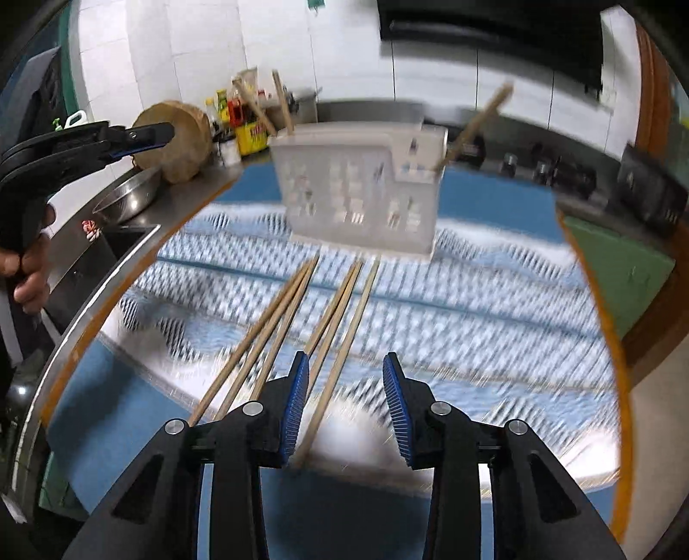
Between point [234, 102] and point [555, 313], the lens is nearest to point [555, 313].
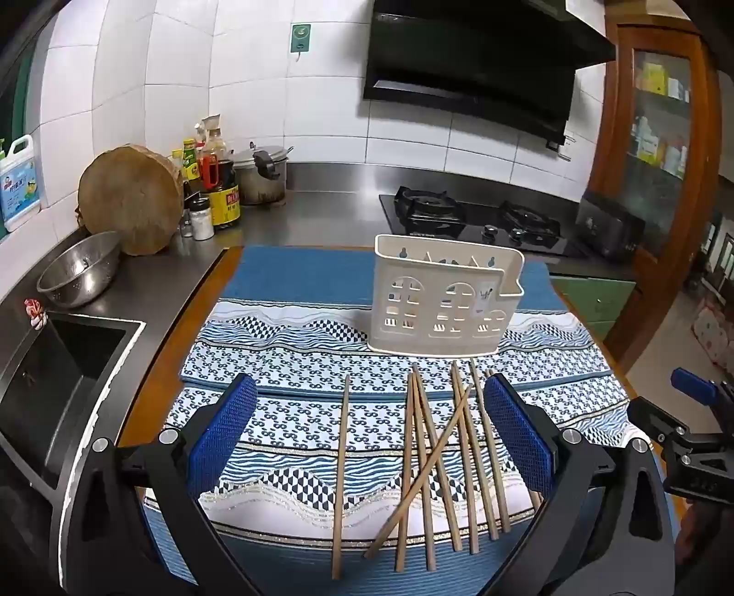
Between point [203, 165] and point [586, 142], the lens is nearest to point [203, 165].
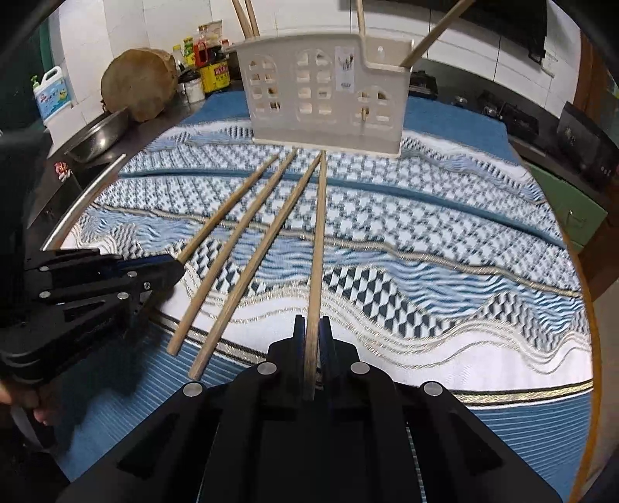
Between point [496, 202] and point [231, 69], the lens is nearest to point [496, 202].
